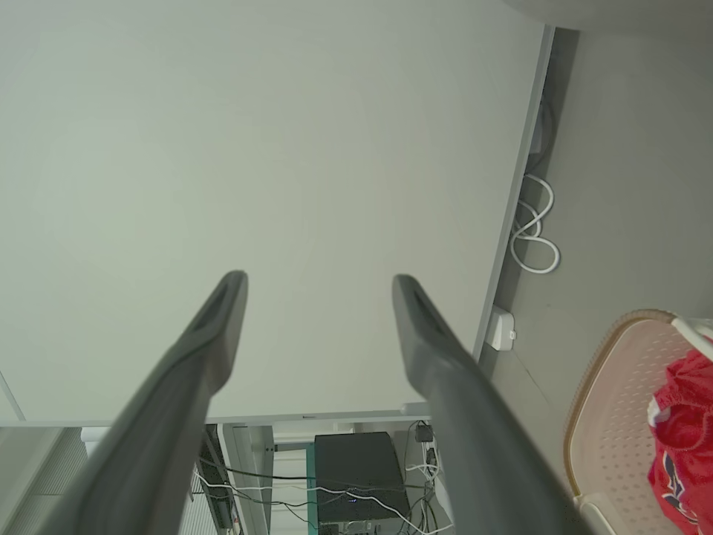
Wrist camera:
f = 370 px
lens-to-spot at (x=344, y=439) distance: 86in
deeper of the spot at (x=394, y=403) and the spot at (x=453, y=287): the spot at (x=394, y=403)
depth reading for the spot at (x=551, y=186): 29in
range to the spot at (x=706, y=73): 18in
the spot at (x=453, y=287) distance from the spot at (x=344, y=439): 66in
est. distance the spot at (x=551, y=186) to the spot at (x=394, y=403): 25in
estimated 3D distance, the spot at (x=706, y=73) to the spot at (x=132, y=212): 35in
